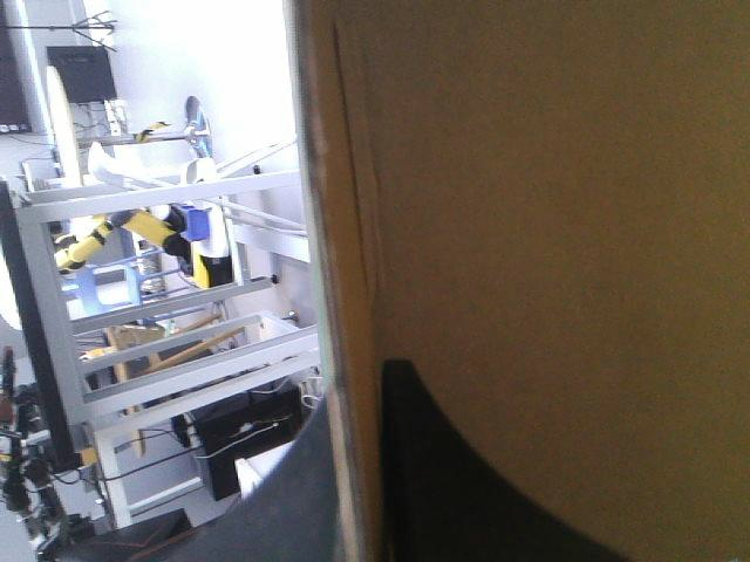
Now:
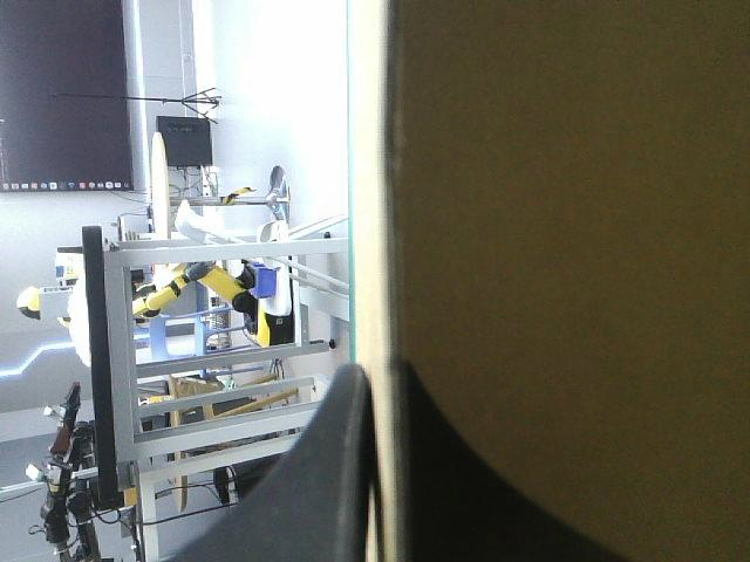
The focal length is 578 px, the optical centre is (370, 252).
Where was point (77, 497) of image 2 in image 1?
[33, 463]
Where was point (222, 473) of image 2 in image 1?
[179, 420]
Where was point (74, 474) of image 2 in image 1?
[24, 442]
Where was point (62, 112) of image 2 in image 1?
out of view
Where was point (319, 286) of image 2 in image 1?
[254, 223]
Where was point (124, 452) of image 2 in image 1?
[75, 414]
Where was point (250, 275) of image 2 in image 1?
[178, 217]
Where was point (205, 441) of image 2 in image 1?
[158, 394]
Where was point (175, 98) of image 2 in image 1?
[64, 25]
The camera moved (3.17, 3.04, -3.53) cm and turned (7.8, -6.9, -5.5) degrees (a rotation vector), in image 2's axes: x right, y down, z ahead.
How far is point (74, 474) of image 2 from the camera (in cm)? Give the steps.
Match in image 1: (24, 442)
Lens distortion: small
Without the rotation = (24, 442) rotated by (-7.8, 6.9, 5.5) degrees = (79, 487)
Disparity in y = 487 - 474 = 13 px
Pixels from centre = 487 - 252 = 235 px
Depth = (focal length * move down - pixels from centre * move ahead) / disparity = (578 * 3.04 - 235 * (-3.53)) / 13 = (1757.12 - (-829.55)) / 13 = 2586.67 / 13 = 199.0 cm
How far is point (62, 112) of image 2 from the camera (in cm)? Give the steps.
Match in image 1: out of view, so can't triangulate
Depth by eye: about 527.3 cm
